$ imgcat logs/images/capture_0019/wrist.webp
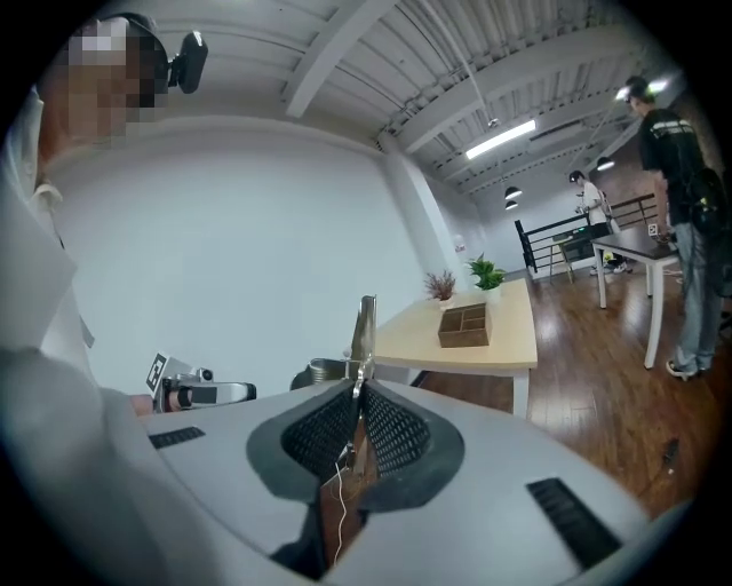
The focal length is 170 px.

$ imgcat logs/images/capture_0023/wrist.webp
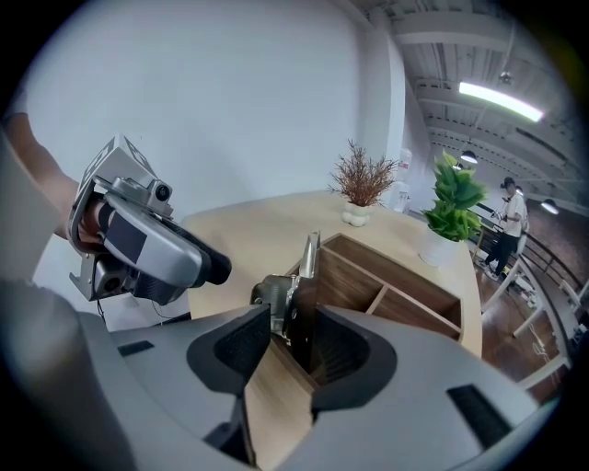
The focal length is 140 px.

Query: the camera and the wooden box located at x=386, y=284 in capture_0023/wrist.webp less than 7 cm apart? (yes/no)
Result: No.
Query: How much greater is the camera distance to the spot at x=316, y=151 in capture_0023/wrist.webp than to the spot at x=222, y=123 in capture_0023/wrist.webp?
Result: by 38.2 cm
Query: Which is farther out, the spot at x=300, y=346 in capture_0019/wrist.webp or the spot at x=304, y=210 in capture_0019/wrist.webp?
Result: The spot at x=304, y=210 in capture_0019/wrist.webp is deeper.
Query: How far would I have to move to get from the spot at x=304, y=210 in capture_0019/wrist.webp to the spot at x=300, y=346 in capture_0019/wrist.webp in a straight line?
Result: Straight line: 92.3 cm.
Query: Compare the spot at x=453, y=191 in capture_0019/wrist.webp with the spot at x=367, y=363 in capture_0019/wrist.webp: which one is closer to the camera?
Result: Going with the spot at x=367, y=363 in capture_0019/wrist.webp.
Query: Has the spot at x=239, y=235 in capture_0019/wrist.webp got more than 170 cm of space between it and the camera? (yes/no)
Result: No.
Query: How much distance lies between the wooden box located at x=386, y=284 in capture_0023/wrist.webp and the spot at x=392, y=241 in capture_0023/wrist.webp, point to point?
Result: Straight line: 38.0 cm.
